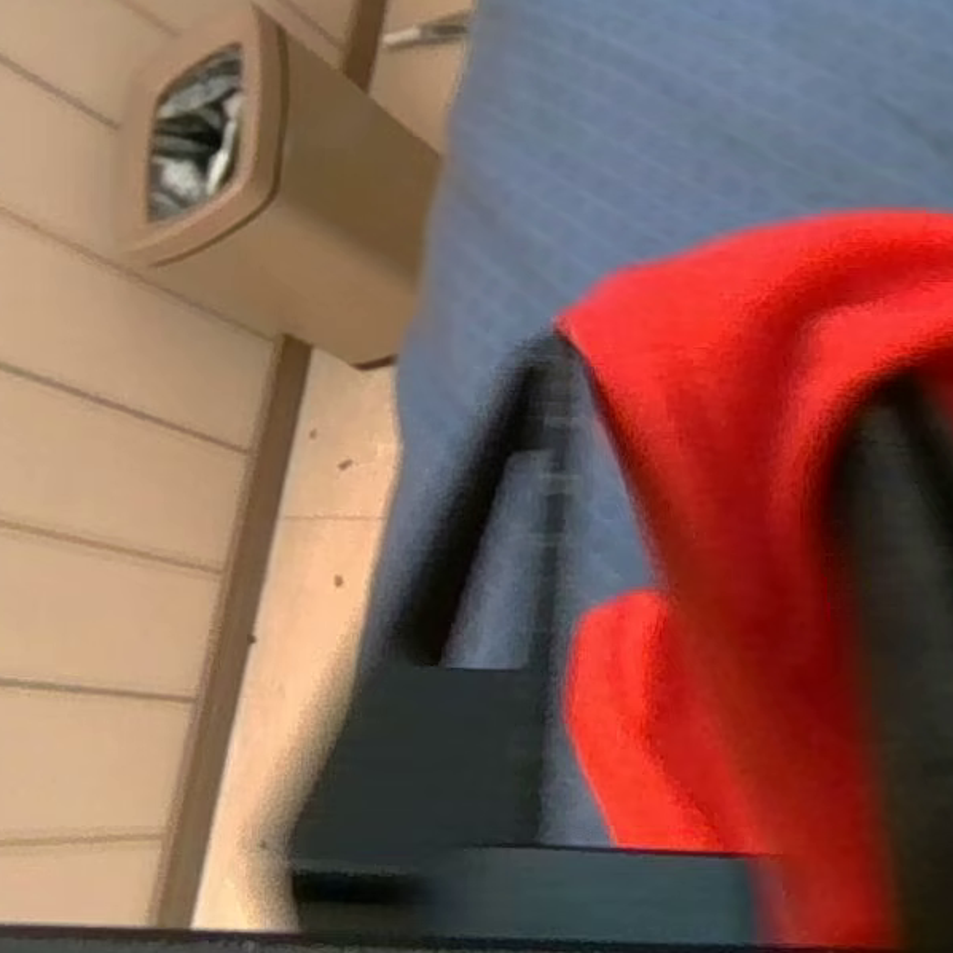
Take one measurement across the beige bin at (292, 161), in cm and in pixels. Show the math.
Real span: about 24.9 cm
Opposite edges: (221, 311), (335, 71)
Span in pixels = sqrt((335 - 221)^2 + (311 - 71)^2) = 266 px
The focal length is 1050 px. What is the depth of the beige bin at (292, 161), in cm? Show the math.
Distance = focal length * real span / span in pixels = 1050 * 24.9 / 266 = 98.3 cm
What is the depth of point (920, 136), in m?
0.196
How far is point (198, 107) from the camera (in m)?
0.911
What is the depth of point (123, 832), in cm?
95.9
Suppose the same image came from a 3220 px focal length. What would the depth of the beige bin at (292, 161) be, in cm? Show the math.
Distance = focal length * real span / span in pixels = 3220 * 24.9 / 266 = 301.4 cm
